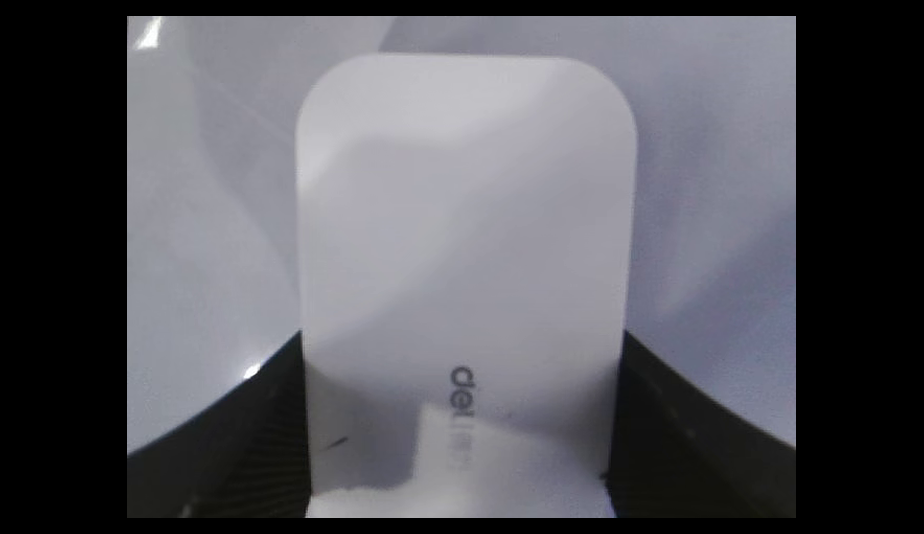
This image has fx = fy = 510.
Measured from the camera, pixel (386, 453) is 100 mm away.
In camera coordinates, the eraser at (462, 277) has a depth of 93 mm.
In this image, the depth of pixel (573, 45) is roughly 115 mm.
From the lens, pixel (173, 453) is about 69 mm away.
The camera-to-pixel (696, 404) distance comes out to 81 mm.
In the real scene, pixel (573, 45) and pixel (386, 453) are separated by 95 mm, point to point.
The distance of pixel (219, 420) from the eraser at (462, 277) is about 44 mm.
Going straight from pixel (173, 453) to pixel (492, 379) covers 52 mm.
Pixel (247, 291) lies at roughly 135 mm from the camera.
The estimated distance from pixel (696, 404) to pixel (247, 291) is 108 mm.
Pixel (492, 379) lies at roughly 97 mm from the camera.
